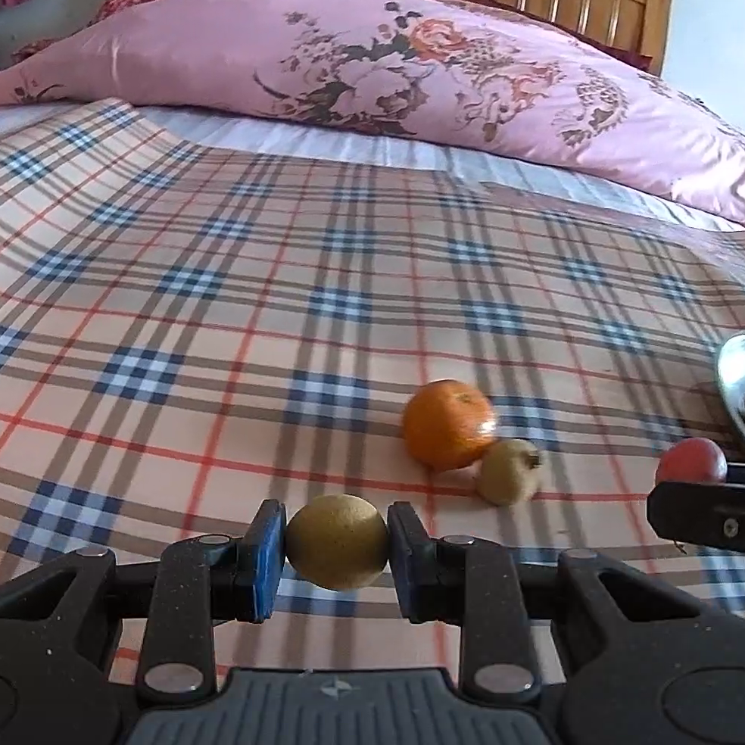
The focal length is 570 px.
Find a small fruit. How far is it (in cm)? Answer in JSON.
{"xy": [447, 416], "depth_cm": 23.9}
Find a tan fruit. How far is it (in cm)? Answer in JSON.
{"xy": [509, 475], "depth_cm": 22.8}
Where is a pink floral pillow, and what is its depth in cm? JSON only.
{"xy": [274, 41], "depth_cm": 69.2}
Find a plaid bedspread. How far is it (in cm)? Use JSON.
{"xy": [101, 328], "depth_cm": 30.6}
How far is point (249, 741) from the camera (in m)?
0.049
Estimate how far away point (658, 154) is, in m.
0.774
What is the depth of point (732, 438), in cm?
29.0
